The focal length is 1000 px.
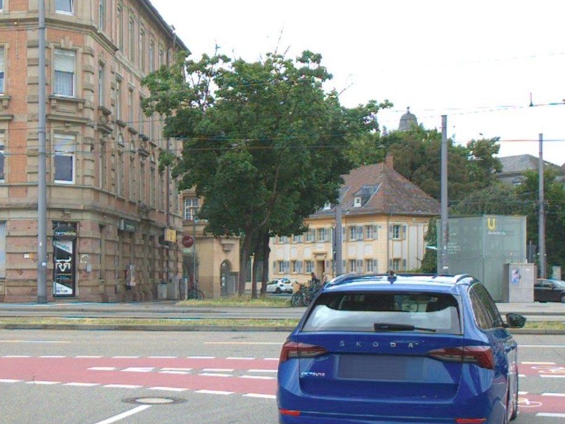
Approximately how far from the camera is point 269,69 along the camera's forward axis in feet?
141

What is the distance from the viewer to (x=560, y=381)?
45.0 ft

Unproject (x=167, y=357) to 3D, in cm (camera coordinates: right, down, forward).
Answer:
(-197, 239, 1707)

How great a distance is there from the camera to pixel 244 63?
139 feet

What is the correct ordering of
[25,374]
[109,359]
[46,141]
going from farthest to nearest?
1. [46,141]
2. [109,359]
3. [25,374]

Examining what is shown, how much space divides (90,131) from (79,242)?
4.71m

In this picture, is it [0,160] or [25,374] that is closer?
[25,374]

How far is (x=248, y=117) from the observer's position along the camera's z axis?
51.5 meters

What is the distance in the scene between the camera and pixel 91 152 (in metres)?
43.9

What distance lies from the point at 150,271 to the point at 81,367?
42682 millimetres

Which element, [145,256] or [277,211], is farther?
[145,256]

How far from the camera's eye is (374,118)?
4460 centimetres

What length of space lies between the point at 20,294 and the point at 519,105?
77.1 ft

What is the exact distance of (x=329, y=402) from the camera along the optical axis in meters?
7.18

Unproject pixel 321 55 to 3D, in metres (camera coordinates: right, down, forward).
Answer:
(1.54, -6.11, 41.84)

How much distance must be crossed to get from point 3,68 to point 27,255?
777cm

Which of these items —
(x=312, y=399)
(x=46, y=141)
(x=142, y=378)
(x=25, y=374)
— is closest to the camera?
(x=312, y=399)

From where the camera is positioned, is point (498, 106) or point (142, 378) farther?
point (498, 106)

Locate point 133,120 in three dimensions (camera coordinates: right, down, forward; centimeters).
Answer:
(-798, -464, 5337)

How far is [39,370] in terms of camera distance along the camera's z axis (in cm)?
1536

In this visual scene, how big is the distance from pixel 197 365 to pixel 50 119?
94.3 ft

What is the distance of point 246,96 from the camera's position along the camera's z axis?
4210 centimetres

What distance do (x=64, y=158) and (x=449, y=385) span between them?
38.4 metres
